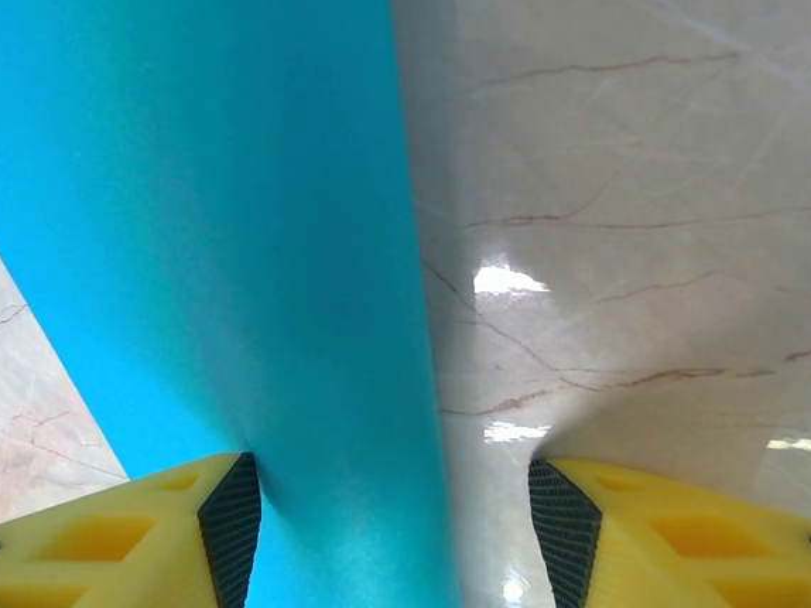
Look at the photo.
Determine whether the paper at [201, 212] is positioned to the right of the gripper in the frame. Reply YES or NO. -> NO
How far away from the viewer does the paper sit? -> 3.0 in
Looking through the gripper camera, what's the vertical distance between the gripper's aim line and the paper? -> 1.8 in up
